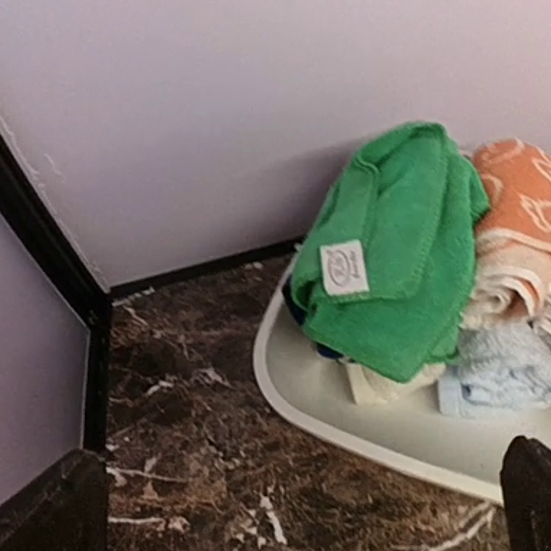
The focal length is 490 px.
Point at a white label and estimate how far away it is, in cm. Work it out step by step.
Position in the image: (343, 259)
Endpoints: (323, 272), (364, 265)
Size in pixels = sqrt((364 - 323)^2 + (272 - 265)^2) = 42 px
Physical size ≈ 2.4 cm
Depth = focal length * physical size / size in pixels = 490 * 2.4 / 42 = 28.0 cm
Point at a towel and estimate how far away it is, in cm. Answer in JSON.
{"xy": [528, 233], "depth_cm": 28.1}
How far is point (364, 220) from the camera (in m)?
0.301
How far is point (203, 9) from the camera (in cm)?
35.0
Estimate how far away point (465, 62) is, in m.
0.418
